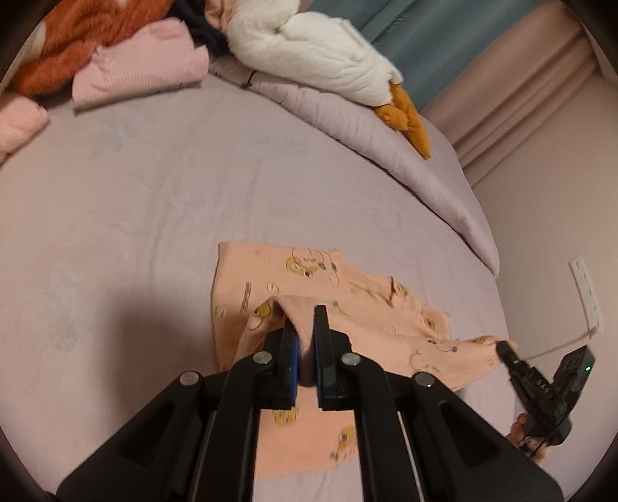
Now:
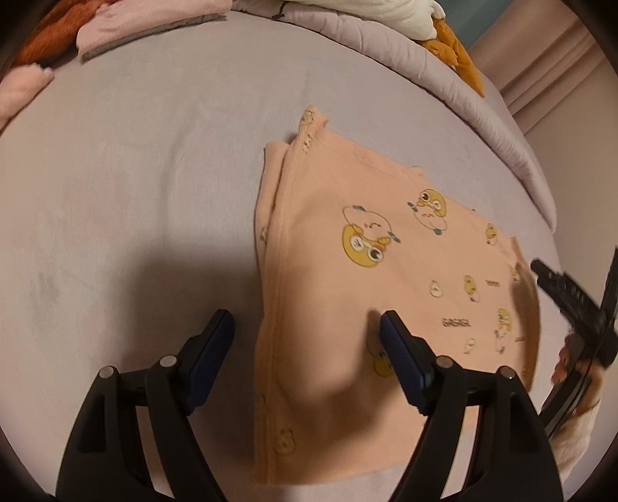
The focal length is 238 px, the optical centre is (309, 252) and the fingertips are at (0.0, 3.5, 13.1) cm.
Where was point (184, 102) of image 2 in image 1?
[161, 193]
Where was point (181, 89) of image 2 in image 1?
[159, 177]
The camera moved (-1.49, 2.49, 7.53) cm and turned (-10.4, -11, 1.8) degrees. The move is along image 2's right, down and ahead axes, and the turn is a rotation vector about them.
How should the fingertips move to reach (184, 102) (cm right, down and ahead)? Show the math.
In image 1: (161, 193)
Lens distortion: too large to triangulate
Depth by eye: about 14.4 cm
Right of the camera: about -10.2 cm
Down from the camera: about -12.2 cm
Offset = (right, down, depth) - fingertips = (-10.2, -12.2, 14.4) - (0.0, 3.5, 13.1) = (-10.2, -15.7, 1.3) cm
Would closing now pinch that exact spot? no
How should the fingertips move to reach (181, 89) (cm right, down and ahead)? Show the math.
In image 1: (159, 177)
Lens distortion: too large to triangulate
Depth by eye: about 14.9 cm
Right of the camera: about -11.3 cm
Down from the camera: about -14.4 cm
Offset = (right, down, depth) - fingertips = (-11.3, -14.4, 14.9) - (0.0, 3.5, 13.1) = (-11.3, -17.9, 1.8) cm
Would closing now pinch that exact spot? no
